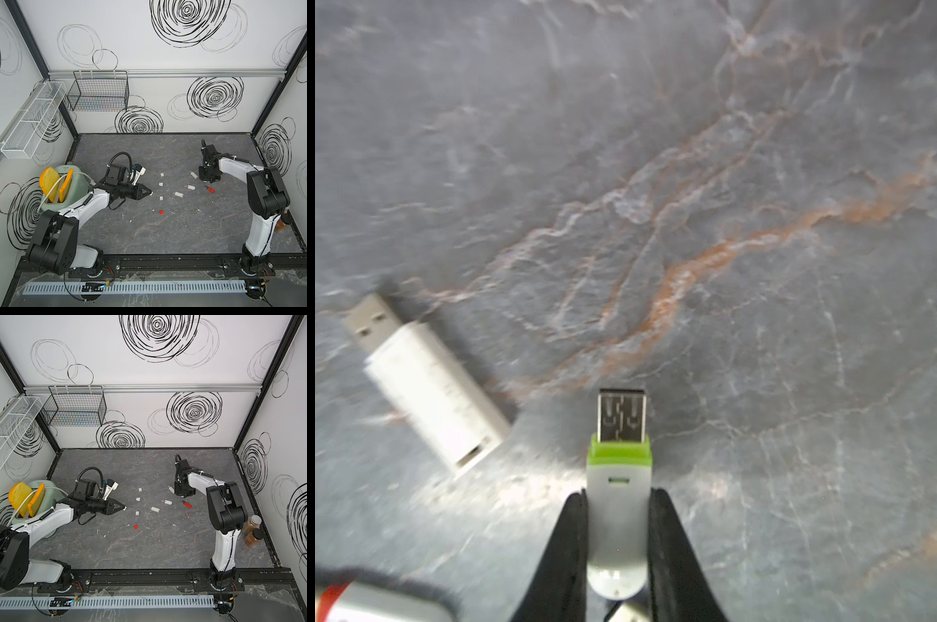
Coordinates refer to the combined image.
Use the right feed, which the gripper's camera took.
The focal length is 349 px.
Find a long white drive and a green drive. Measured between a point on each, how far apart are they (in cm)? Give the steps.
Long white drive: pixel (430, 387), depth ≈ 9.8 cm
Green drive: pixel (619, 452), depth ≈ 8.9 cm
Difference in the image plane ≈ 5.5 cm
Depth difference = 9.8 - 8.9 = 0.9 cm
Total distance = √(difference in the image plane² + depth difference²) = √(5.5² + 0.9²) = 5.6 cm
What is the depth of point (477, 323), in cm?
10.3
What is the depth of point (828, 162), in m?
0.09
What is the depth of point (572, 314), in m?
0.10
